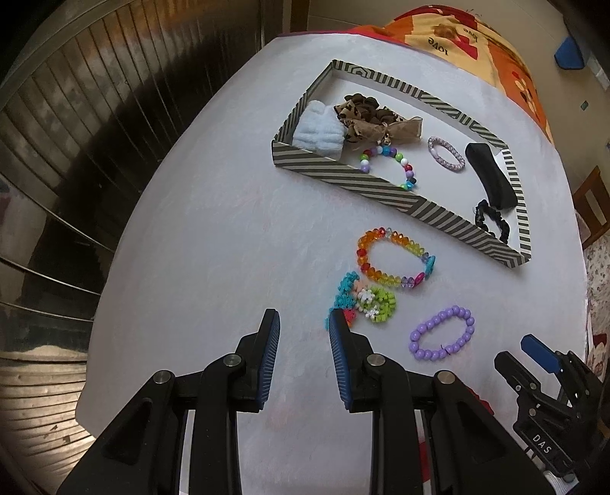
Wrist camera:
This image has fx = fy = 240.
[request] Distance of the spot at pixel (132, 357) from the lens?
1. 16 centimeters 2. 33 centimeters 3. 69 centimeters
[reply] 1
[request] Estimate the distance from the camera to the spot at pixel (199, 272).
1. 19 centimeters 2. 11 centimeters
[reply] 1
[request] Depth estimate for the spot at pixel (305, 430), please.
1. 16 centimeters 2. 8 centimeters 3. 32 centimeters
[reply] 1
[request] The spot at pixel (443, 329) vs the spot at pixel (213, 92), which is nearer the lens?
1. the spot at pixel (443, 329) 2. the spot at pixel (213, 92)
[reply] 1
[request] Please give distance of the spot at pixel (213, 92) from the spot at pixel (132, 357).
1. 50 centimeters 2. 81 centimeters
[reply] 1
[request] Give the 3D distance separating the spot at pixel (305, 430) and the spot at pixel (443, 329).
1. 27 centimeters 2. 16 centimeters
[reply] 2
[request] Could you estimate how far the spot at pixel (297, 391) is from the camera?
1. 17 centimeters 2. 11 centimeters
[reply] 1
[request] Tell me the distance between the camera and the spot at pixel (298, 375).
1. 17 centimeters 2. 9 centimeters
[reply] 1
